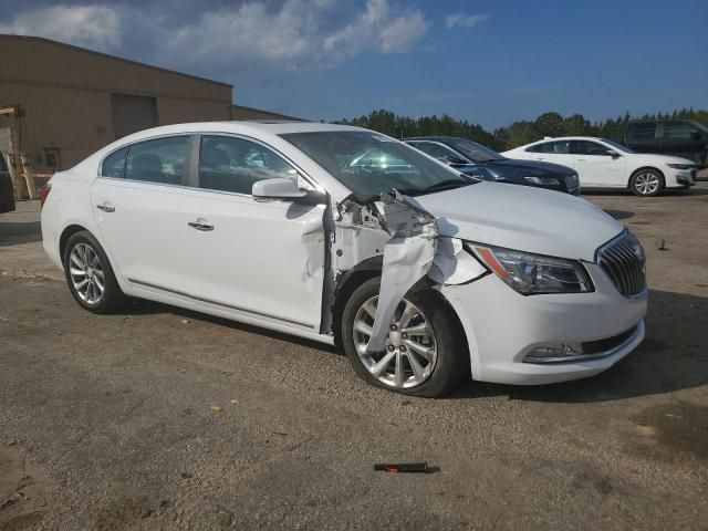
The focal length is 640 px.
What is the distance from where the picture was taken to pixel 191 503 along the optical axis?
2732 millimetres

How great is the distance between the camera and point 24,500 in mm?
2781

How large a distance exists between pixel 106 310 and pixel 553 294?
3.88 m

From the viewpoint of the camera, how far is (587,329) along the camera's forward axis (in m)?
3.37

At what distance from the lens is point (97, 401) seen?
3797 mm

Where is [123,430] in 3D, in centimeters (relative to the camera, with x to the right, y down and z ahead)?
(-123, 88, 340)

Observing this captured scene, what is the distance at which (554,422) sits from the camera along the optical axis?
338cm

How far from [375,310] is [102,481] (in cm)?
167

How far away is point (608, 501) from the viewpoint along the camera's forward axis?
8.73 feet

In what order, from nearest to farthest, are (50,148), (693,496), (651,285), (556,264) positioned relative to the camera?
1. (693,496)
2. (556,264)
3. (651,285)
4. (50,148)

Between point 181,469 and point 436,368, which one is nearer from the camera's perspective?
point 181,469

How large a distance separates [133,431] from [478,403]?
6.21ft

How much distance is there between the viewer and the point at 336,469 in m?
2.97

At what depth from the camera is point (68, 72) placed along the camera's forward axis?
31.6 m

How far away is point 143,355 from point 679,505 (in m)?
3.46

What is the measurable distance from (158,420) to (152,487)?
690 millimetres

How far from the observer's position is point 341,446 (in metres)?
3.19

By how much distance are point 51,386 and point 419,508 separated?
259cm

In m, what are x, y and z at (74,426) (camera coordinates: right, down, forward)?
(-1.52, 0.87, 3.47)

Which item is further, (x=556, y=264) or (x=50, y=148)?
(x=50, y=148)

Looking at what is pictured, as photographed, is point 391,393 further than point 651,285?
No

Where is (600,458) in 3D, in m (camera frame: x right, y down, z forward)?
(1.16, 0.91, 3.01)

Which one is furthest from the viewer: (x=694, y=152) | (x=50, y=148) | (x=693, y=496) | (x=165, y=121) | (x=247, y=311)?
(x=165, y=121)
